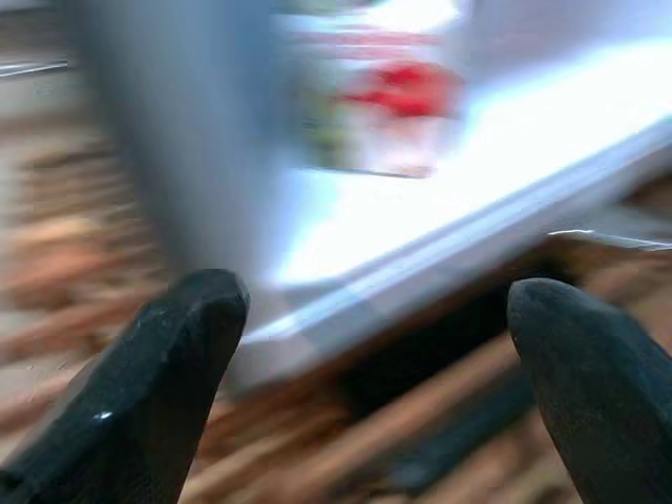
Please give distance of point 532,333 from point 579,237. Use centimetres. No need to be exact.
19 cm.

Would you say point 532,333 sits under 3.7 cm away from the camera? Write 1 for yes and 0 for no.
0

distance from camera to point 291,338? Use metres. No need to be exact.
0.18 m.

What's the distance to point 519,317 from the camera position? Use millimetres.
95 mm.

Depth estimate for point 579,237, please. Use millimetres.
246 mm.

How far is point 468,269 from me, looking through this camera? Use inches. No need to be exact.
8 in.

